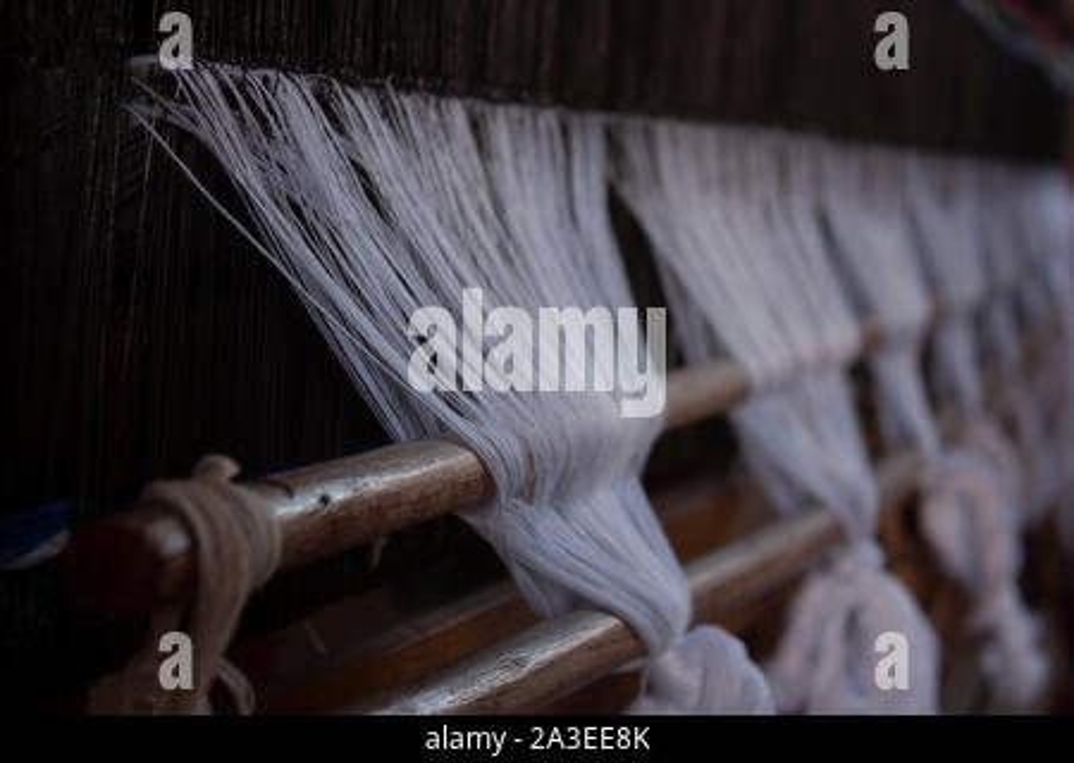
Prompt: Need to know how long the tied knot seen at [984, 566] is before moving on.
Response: 0.128 m.

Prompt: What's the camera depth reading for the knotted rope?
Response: 0.428 m.

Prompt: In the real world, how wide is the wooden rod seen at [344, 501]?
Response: 0.022 m.

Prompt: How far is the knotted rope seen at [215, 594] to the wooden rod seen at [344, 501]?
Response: 0.046 m.

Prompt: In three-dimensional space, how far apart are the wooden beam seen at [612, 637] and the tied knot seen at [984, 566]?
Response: 0.349 m.

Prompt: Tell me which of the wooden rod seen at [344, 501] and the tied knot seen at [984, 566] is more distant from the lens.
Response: The tied knot.

